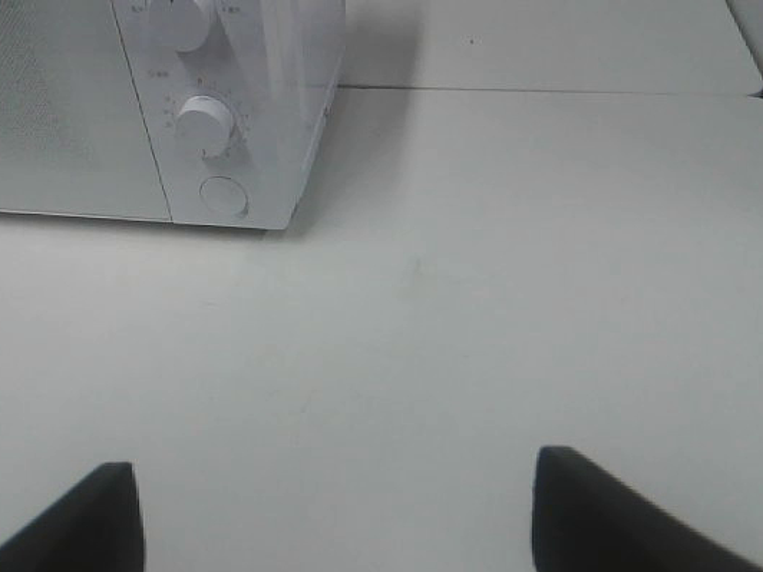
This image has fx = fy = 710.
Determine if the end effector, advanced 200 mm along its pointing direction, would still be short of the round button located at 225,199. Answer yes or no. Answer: yes
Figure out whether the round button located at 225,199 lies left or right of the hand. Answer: left
